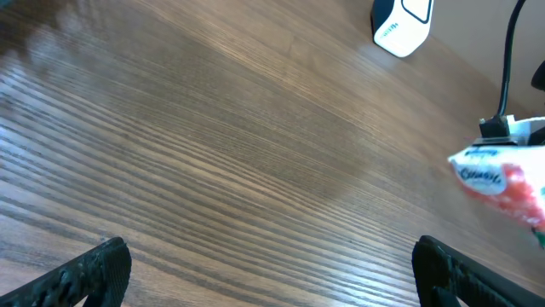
The z-distance from the camera to the spot at x=49, y=278 is 6.6 cm.
Weighing the spot at x=371, y=83 against the spot at x=37, y=74 for camera distance, the nearer is the spot at x=37, y=74.
Subtracting the depth of the spot at x=404, y=128 from that of the spot at x=470, y=14 gives 15.4 cm.
The distance from the camera to the spot at x=417, y=42 is 47.9 cm.
The vector from the spot at x=404, y=128 to the spot at x=417, y=42 has a length of 16.6 cm.
The distance from the camera to the spot at x=418, y=112 comes out to 47.6 cm.
